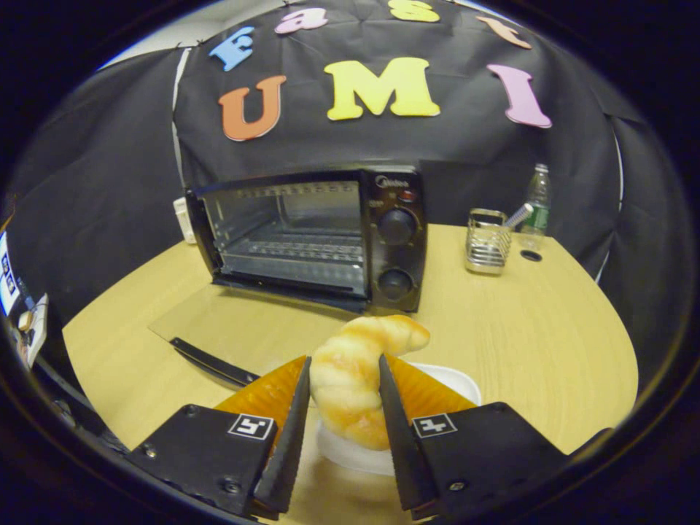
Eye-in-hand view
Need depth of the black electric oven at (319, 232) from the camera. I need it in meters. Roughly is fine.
0.47 m
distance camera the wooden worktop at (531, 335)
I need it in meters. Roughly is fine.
0.22 m
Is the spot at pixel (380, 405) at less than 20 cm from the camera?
yes
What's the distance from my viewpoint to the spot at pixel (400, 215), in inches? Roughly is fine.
9 in
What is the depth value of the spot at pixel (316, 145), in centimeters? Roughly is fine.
70 cm
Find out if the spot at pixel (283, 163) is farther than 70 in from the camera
no
